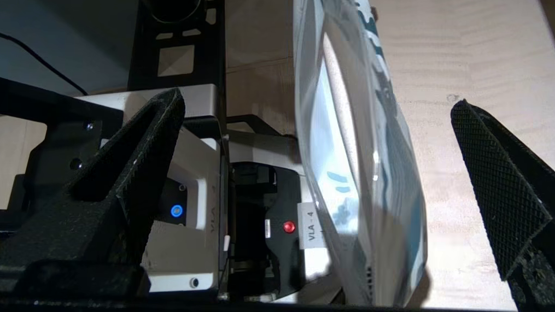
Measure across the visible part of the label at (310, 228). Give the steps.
Physical span: about 9.9 cm
Edge pixels: (309, 202), (312, 248)
Span in pixels = sqrt((312 - 309)^2 + (248 - 202)^2) = 46 px
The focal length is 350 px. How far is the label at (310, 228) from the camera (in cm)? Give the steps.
Distance = focal length * physical span / span in pixels = 350 * 9.9 / 46 = 75.3 cm
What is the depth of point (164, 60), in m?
0.564
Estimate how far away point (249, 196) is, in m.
0.874
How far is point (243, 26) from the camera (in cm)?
131.8
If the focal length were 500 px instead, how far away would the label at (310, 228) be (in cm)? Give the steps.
Distance = focal length * physical span / span in pixels = 500 * 9.9 / 46 = 107.6 cm
